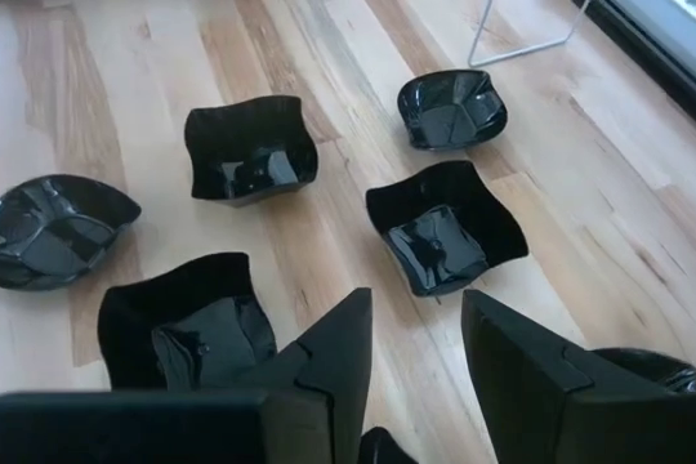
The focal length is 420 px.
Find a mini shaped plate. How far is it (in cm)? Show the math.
Location: (253, 152)
Edges: (192, 162), (310, 140)
Apparent size = √((310 − 192)² + (162 − 140)²) = 120 px
True size ≈ 8.4 cm
Distance from the camera = focal length × true size / apparent size = 420 × 8.4 / 120 = 29.4 cm
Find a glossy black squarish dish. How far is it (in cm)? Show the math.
Location: (40, 237)
Edges: (7, 193), (86, 272)
Apparent size = √((86 − 7)² + (272 − 193)²) = 112 px
True size ≈ 7.2 cm
Distance from the camera = focal length × true size / apparent size = 420 × 7.2 / 112 = 27.0 cm
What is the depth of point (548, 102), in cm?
39.1
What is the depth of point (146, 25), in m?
0.401
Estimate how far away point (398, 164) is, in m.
0.342
